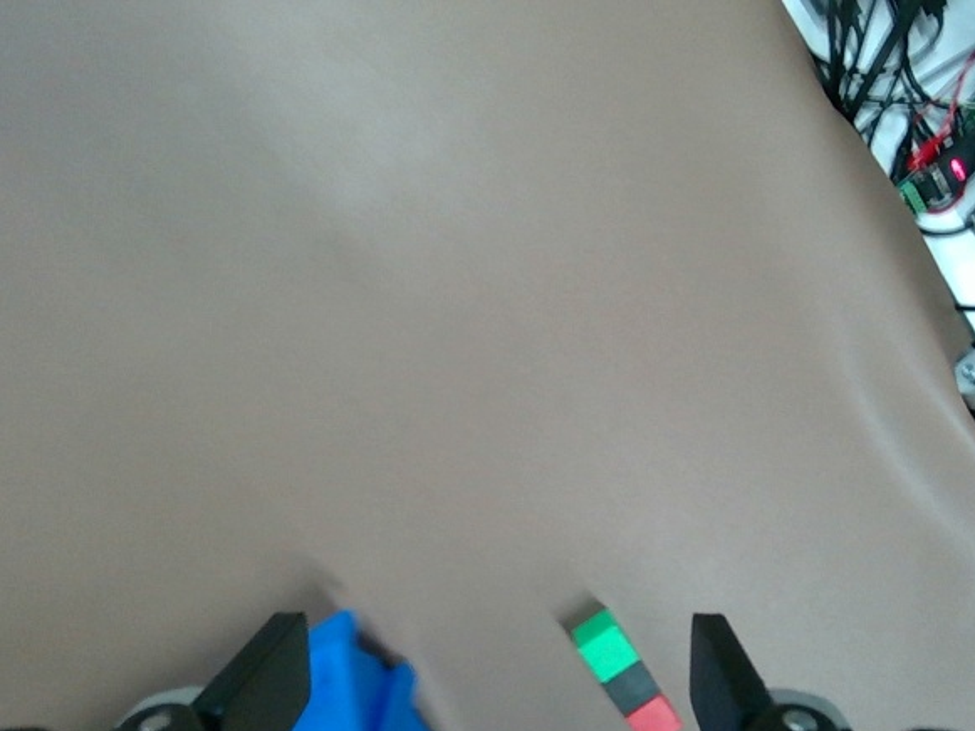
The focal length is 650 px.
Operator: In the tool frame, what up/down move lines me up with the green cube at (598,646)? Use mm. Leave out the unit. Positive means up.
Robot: -163
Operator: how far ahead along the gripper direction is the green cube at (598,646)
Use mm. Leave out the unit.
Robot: 353
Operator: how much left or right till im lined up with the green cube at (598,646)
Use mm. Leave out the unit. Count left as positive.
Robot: -56
